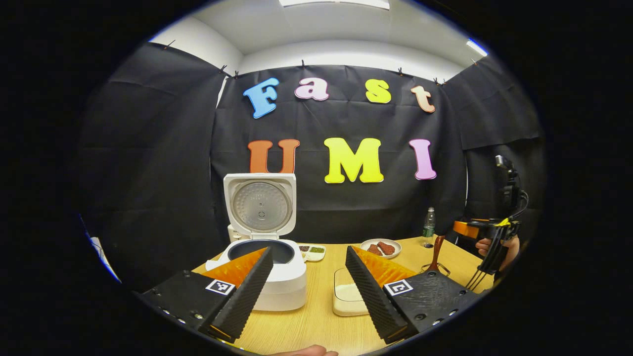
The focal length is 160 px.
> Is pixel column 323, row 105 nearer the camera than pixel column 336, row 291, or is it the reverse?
That would be pixel column 336, row 291.
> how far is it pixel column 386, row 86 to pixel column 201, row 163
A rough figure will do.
About 147 centimetres apart.
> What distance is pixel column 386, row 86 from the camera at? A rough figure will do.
That's 97 centimetres.
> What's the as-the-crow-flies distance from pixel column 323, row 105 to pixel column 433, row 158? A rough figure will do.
My estimate is 93 centimetres.
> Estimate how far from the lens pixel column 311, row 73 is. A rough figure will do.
It's 98 centimetres away.
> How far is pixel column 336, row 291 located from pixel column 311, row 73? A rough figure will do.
148 centimetres or so.
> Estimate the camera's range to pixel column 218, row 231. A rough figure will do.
Its depth is about 82 centimetres.
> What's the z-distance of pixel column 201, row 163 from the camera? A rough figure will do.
Somewhere near 74 centimetres.
